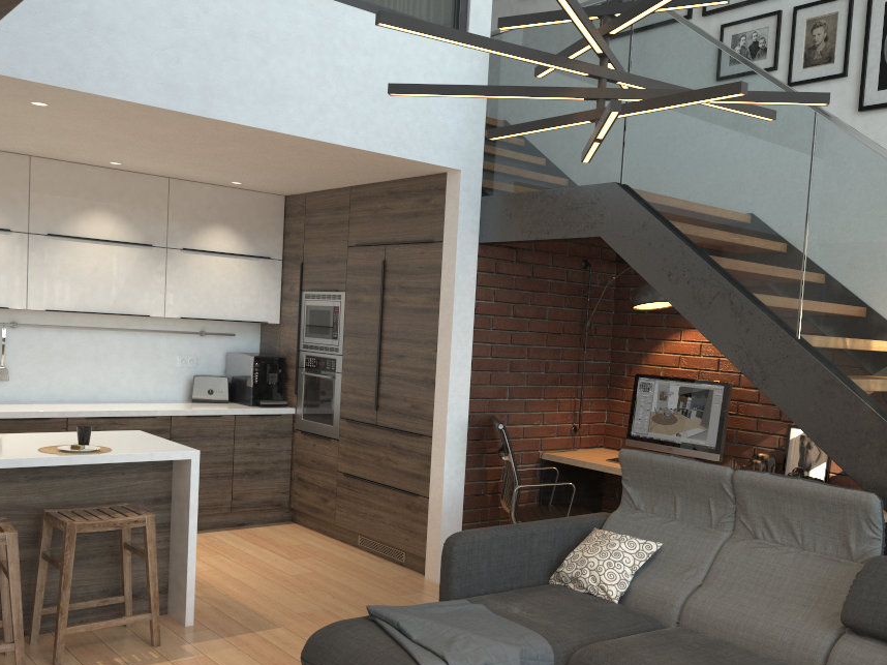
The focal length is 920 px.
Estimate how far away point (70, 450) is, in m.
4.14
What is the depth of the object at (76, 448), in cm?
411.5
